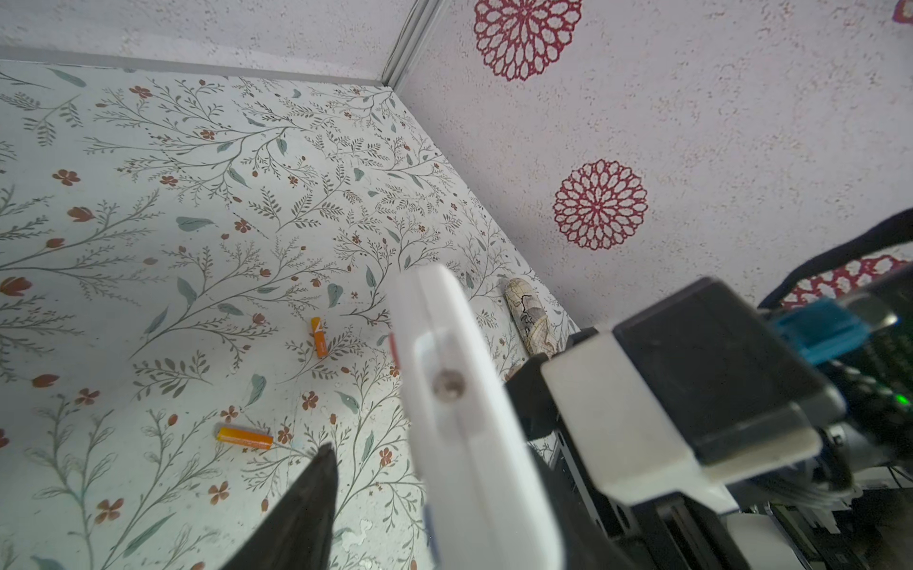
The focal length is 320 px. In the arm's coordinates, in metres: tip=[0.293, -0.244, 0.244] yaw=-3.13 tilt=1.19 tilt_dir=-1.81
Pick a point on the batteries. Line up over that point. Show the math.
Batteries: pixel (245, 437)
Where the gripper would land: (267, 516)
Offset right in the picture ≈ -0.033 m
Offset up in the picture ≈ 0.050 m
Picture right, in the arm's axes = (cos(yaw), sin(yaw)) = (cos(-3.13), sin(-3.13)) = (-1.000, -0.012)
Picture up, in the arm's axes = (-sin(yaw), cos(yaw)) = (0.012, -1.000)
Move = offset right * picture right + offset up * picture up = -0.033 * (-1.000, -0.012) + 0.050 * (0.012, -1.000) = (0.034, -0.050) m
New position = tip + move = (0.293, -0.244) + (0.034, -0.050) = (0.327, -0.294) m
Distance to move = sqrt(0.034^2 + (-0.050)^2) = 0.060 m
Lined up before moving (within 0.02 m)? 0.060 >= 0.02, so no
